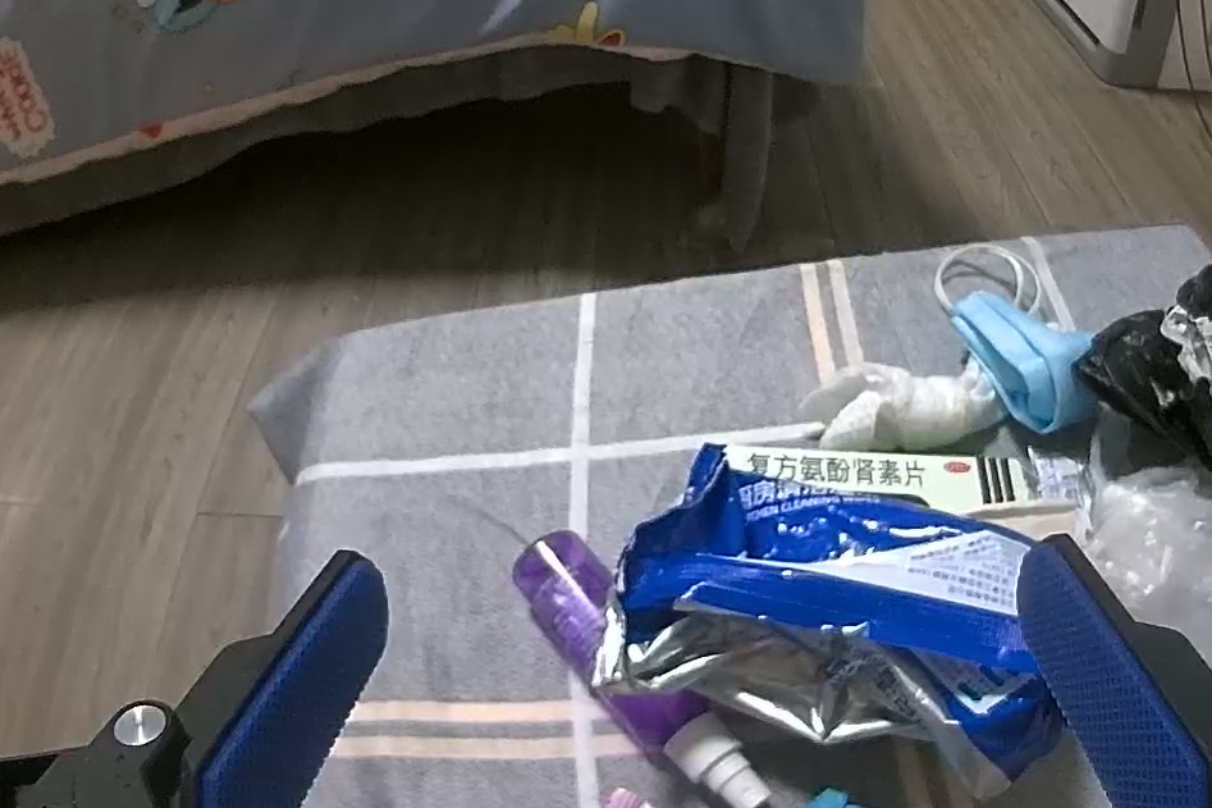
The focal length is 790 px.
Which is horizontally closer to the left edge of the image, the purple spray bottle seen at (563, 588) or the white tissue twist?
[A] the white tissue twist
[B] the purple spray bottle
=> B
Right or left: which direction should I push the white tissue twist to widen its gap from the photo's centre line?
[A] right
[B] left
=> A
